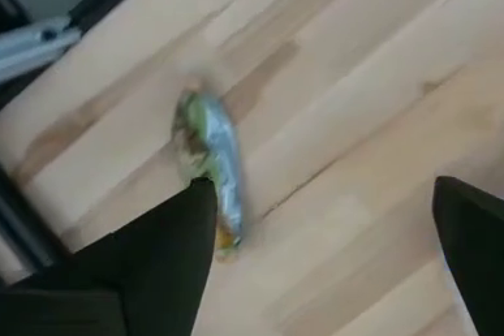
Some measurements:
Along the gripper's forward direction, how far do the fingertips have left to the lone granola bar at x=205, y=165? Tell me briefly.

I'd say 15.4cm.

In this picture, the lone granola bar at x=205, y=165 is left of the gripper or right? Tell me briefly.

Left, judging by the image.

